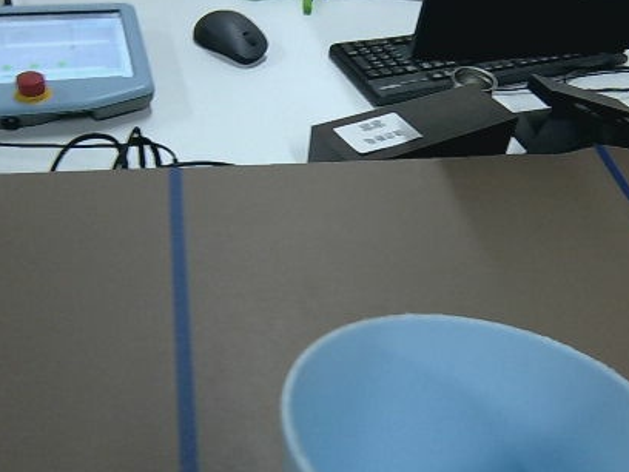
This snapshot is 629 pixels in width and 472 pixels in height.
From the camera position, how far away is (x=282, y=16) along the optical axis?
1.077m

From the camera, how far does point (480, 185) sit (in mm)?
617

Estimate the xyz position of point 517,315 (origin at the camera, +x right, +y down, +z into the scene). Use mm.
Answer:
(145, 57, 498)

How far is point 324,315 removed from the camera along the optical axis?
0.486 m

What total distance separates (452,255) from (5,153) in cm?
48.8

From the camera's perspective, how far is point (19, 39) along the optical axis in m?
0.893

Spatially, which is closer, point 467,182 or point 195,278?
point 195,278

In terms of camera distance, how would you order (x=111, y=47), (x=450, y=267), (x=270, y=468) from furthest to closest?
(x=111, y=47), (x=450, y=267), (x=270, y=468)

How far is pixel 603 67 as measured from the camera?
3.300 ft

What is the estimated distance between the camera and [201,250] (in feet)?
1.732

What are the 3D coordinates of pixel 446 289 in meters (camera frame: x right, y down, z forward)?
(0.096, 0.039, 0.514)

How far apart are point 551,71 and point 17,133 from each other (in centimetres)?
68.0

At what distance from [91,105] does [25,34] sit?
17.5 centimetres

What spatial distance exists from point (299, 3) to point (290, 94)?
278 mm

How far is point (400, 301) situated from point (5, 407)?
0.834 feet

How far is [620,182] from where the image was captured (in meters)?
0.639

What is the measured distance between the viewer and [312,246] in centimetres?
54.0

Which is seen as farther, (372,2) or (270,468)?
(372,2)

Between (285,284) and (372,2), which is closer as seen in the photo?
(285,284)

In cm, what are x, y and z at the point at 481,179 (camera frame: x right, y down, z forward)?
(14.9, -5.0, 62.5)

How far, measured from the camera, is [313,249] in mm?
536

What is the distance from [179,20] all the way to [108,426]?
75.2cm

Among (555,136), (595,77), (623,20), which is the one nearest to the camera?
(623,20)
